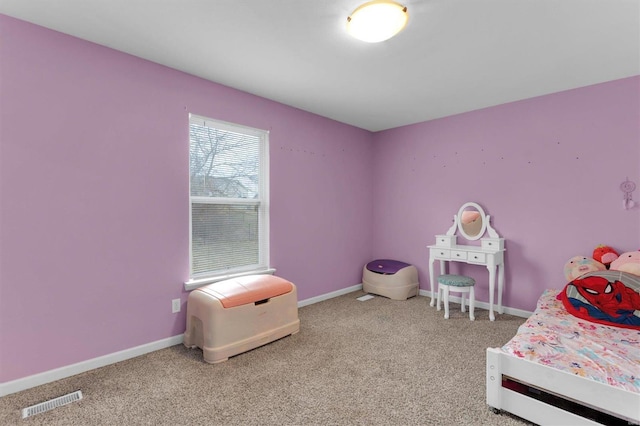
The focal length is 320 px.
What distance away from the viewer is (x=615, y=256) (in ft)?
9.31

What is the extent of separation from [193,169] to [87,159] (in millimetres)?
830

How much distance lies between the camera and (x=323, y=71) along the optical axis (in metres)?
2.79

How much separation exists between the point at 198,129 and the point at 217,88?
0.44 metres

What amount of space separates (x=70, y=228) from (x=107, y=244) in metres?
0.26

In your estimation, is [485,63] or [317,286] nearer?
[485,63]

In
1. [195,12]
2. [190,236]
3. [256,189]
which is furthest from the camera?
[256,189]

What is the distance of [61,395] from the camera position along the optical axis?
6.67ft

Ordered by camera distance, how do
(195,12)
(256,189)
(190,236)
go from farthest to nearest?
(256,189) > (190,236) > (195,12)

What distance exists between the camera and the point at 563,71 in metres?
2.75

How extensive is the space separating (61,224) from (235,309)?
53.9 inches

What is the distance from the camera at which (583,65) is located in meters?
2.64

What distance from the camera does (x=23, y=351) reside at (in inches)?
82.5

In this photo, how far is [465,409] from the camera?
1885 millimetres

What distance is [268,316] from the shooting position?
2.78m

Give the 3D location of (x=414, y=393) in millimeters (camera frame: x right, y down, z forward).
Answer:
(612, 1168, 2055)

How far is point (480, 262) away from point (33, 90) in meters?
4.17

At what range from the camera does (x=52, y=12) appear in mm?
1984

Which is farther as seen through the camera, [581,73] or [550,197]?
[550,197]

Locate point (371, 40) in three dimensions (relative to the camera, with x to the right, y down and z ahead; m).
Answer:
(0.34, -1.12, 2.07)

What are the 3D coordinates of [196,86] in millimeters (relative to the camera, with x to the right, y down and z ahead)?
(-1132, -1159, 2910)

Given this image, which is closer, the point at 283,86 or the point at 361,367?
the point at 361,367

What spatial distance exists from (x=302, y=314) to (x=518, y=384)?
2191mm
